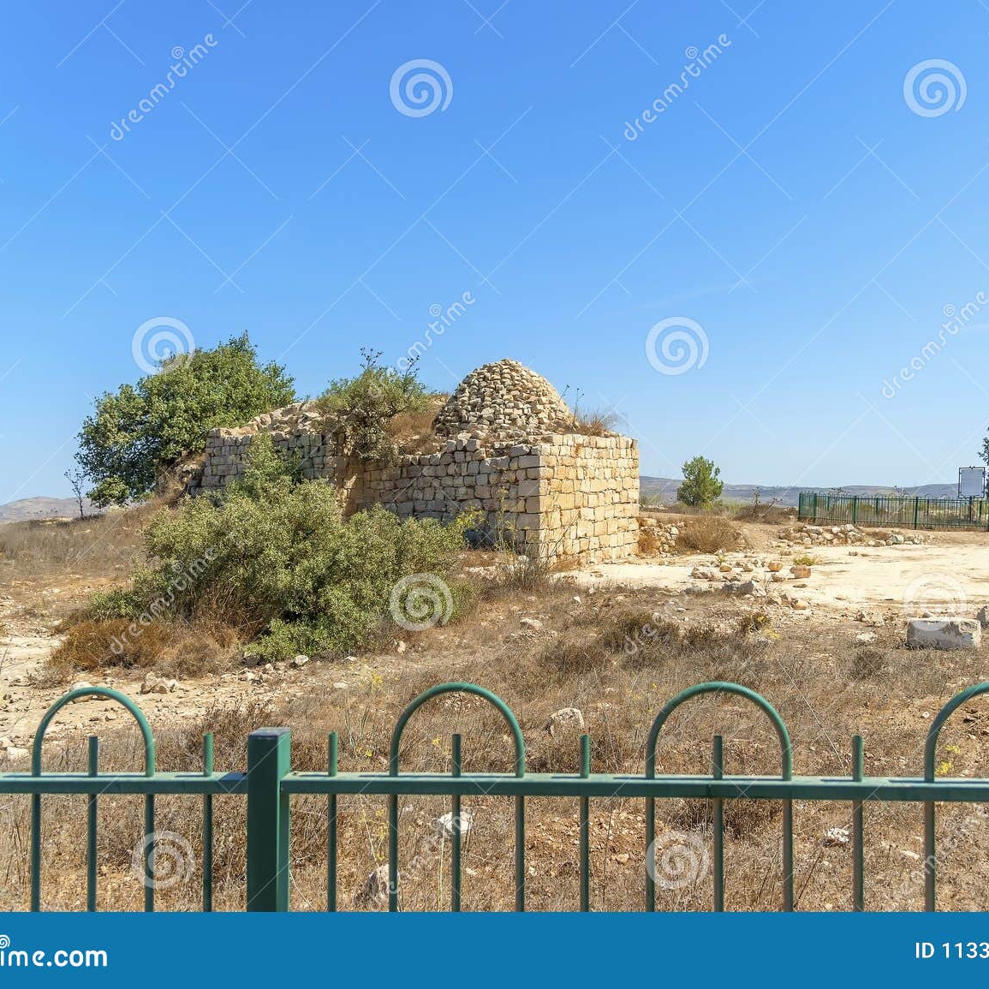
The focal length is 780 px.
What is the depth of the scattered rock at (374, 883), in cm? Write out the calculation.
Opposite edges: (381, 864), (381, 908)
True span: about 17.7 cm
Span in pixels = 908 - 864 = 44 px
Distance = focal length * true span / span in pixels = 780 * 17.7 / 44 = 313.8 cm
